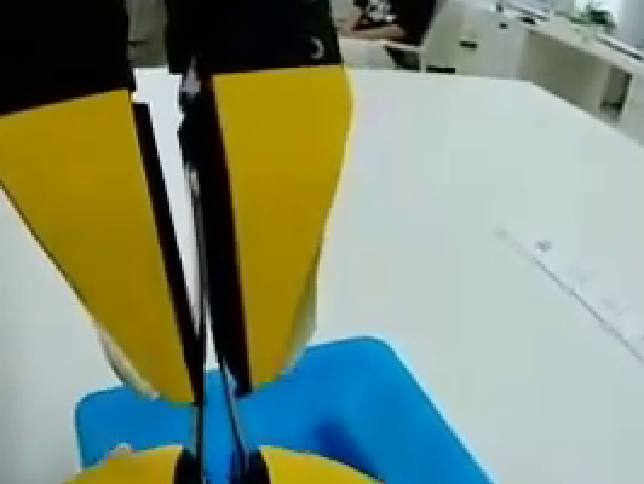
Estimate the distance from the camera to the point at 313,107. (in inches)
Roughly 2.8 in
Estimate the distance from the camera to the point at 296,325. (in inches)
Roughly 3.0 in
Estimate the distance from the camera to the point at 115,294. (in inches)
Roughly 2.5 in
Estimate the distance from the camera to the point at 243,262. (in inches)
Roughly 2.8 in
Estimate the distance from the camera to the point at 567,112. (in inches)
Roughly 34.1 in
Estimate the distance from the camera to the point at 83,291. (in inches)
Roughly 2.5 in
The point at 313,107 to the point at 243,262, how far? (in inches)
Roughly 0.9 in
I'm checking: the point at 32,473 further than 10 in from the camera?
No
